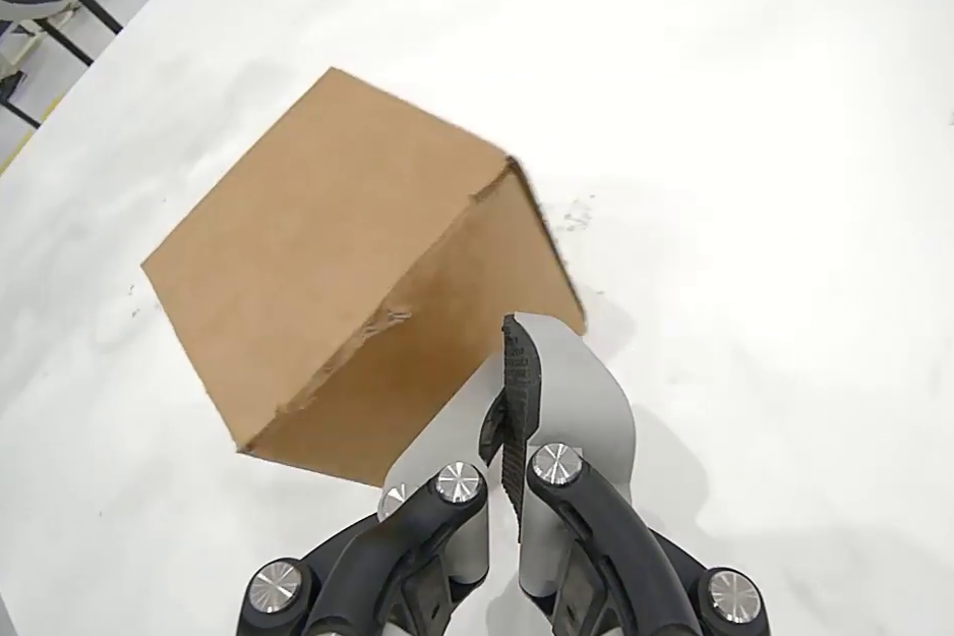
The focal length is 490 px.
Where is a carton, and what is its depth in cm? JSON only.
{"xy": [326, 263], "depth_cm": 11.2}
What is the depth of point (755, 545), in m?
0.129
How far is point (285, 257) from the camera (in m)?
0.119
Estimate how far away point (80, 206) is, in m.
0.356
